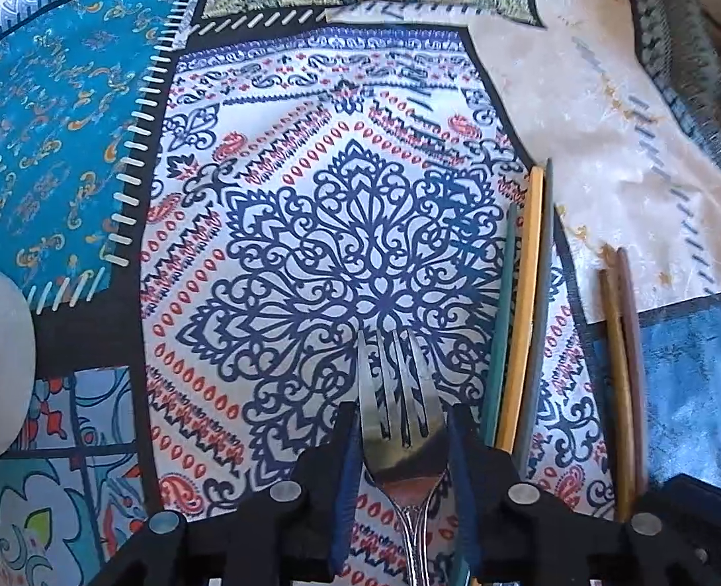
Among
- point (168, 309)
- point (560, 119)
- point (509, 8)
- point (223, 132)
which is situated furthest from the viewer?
point (509, 8)

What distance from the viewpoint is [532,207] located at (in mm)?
155

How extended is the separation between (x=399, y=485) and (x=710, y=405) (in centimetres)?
15.7

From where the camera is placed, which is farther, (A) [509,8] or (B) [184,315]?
(A) [509,8]

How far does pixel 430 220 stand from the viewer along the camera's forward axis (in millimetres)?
155

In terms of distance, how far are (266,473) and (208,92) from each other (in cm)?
17.3

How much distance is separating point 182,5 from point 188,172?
161 millimetres

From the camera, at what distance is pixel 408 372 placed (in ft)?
0.44

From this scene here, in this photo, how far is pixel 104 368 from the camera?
0.13 m

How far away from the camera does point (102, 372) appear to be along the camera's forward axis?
0.12 meters

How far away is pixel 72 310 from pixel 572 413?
7.83 inches

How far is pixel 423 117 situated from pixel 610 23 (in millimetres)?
223

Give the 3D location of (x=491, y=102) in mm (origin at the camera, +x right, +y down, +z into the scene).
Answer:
(65, -99, 185)

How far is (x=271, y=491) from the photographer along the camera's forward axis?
0.08 m

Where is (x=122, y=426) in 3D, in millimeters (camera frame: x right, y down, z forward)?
(-86, 45, 121)

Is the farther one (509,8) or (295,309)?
(509,8)

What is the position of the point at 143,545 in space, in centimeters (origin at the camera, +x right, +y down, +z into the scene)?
(-4.5, 4.8, 6.0)

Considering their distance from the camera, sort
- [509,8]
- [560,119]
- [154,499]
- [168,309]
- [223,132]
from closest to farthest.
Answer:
[154,499], [168,309], [223,132], [560,119], [509,8]

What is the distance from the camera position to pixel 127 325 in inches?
5.22

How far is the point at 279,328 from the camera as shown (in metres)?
0.14

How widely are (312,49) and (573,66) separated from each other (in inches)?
6.47

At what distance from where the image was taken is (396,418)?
126mm
